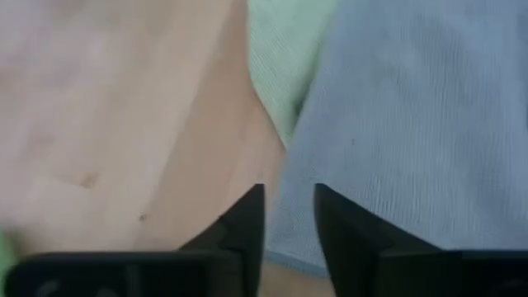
Prompt: Which one are the fingertips closer to: the pale green towel at (x=289, y=21) or the grey cloth at (x=411, y=136)? Answer in a sentence.
Response: I'd say the grey cloth.

